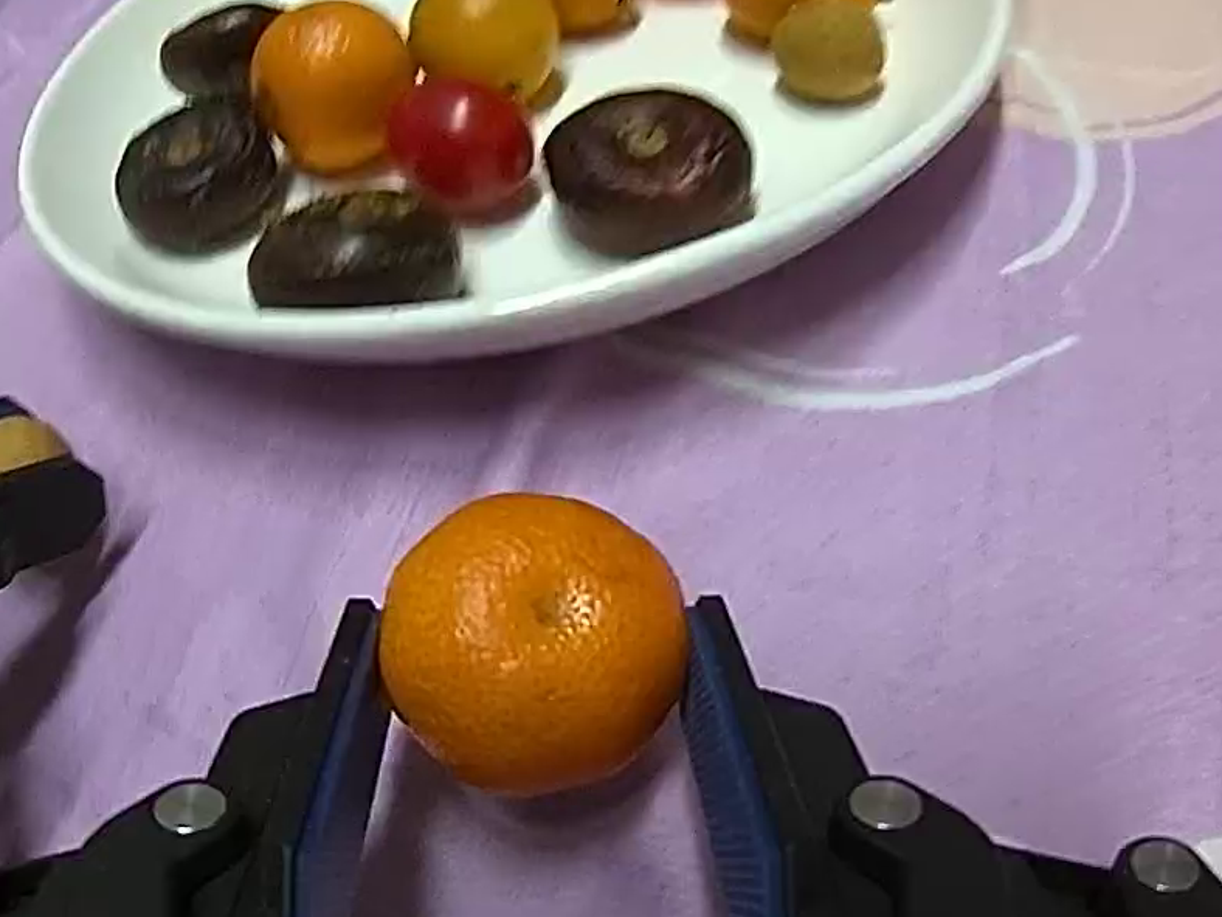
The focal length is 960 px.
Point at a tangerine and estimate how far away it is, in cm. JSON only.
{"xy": [537, 638], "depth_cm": 10.5}
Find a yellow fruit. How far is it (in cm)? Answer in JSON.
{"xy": [10, 447], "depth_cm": 15.7}
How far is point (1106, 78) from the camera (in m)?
0.203
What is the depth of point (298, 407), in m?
0.187
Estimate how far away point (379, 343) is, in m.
0.148
